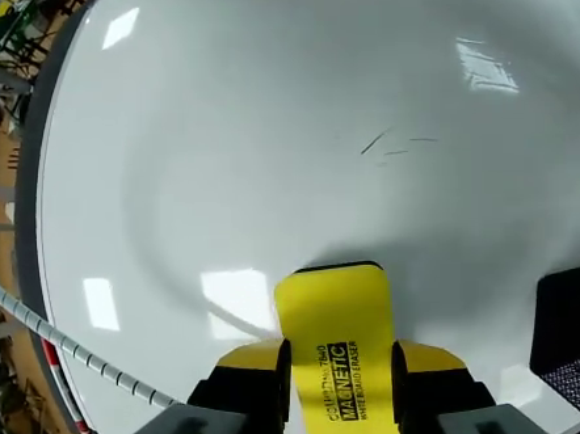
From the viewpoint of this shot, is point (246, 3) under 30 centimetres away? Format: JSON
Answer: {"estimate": true}
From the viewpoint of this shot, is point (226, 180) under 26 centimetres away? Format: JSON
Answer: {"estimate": true}
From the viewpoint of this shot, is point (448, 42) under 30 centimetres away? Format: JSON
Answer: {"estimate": true}
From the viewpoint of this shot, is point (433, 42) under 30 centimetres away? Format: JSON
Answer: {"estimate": true}
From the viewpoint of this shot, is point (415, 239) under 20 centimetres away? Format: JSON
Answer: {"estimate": true}
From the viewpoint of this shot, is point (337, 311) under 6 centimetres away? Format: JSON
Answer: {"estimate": false}
